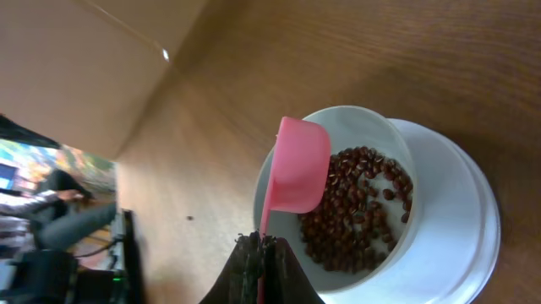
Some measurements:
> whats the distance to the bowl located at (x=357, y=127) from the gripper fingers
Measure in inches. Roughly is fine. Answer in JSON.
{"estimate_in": 5}
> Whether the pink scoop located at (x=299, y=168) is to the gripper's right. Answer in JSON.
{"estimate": true}
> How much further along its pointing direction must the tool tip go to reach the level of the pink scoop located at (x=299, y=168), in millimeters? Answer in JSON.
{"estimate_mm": 27}
